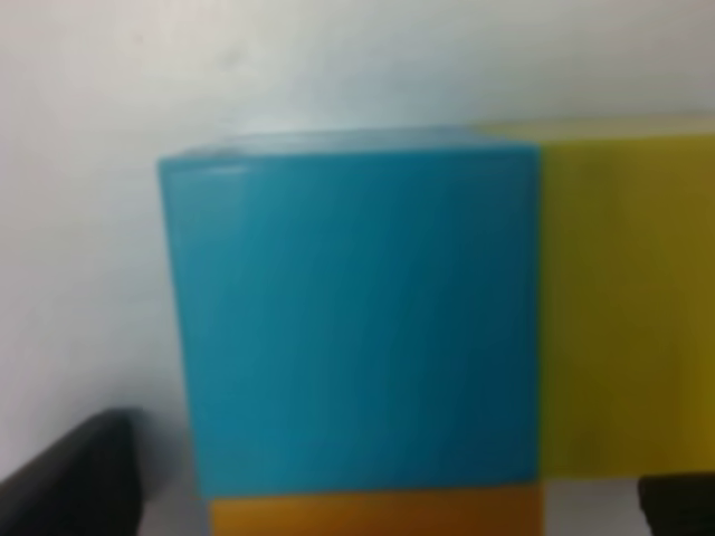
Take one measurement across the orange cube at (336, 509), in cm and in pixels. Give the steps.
Physical size: about 3.9 cm
Opposite edges: (211, 509), (542, 509)
Apparent size = 542 - 211 = 331 px
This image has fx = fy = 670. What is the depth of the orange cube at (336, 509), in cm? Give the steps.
Distance = focal length * physical size / apparent size = 670 * 3.9 / 331 = 7.9 cm
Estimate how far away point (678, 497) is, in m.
0.106
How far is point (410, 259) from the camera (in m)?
0.069
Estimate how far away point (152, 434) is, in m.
0.121
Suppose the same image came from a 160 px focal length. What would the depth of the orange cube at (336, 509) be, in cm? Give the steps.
Distance = focal length * physical size / apparent size = 160 * 3.9 / 331 = 1.9 cm
